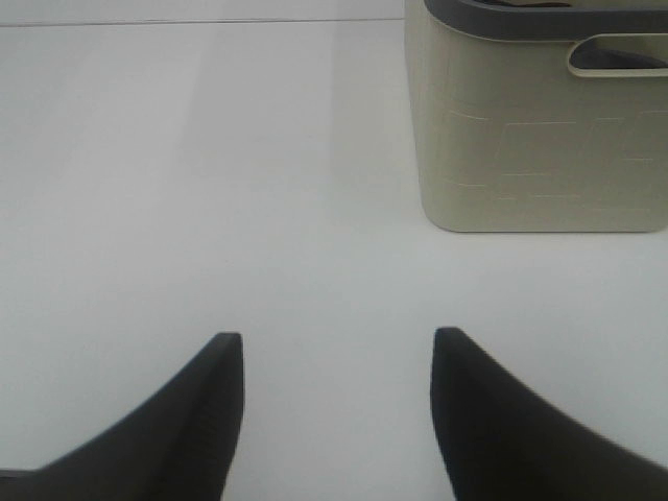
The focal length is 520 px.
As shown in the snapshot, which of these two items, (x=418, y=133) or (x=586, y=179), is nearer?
(x=586, y=179)

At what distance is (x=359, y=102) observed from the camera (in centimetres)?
58.2

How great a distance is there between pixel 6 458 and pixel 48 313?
0.110m

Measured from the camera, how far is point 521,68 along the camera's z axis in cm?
32.3

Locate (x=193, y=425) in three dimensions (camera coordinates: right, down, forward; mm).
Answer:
(-22, 30, 81)

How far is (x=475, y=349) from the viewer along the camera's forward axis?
0.341 feet

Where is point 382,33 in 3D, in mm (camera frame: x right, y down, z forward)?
(62, -254, 670)

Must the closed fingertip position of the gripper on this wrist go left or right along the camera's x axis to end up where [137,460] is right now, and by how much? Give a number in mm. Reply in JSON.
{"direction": "left", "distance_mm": 26}

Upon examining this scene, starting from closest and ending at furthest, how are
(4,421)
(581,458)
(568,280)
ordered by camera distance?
(581,458) → (4,421) → (568,280)

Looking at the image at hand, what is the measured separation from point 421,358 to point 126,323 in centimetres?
22.7

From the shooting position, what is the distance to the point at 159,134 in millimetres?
552

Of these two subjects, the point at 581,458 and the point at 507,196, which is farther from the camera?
the point at 507,196

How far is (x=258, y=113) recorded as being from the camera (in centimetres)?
57.3

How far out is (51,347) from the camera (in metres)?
0.395

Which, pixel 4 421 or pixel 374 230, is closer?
pixel 4 421

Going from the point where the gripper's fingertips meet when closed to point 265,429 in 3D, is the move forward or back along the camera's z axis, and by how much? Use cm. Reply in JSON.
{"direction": "forward", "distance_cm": 23.2}

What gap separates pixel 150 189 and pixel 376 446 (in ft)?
1.028

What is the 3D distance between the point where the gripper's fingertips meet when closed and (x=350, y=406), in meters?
0.257

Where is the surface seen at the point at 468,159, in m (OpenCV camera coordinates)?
(0.099, -0.054, 0.387)

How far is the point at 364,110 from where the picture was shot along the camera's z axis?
22.54 inches

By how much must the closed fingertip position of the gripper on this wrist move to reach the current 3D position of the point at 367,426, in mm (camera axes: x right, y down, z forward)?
(22, 99, 233)

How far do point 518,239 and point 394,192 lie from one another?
0.388ft

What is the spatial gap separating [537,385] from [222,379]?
328 millimetres

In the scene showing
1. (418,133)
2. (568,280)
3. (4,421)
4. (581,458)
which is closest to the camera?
(581,458)

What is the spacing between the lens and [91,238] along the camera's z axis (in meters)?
0.463

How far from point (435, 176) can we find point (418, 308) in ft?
0.348

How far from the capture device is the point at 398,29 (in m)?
0.677
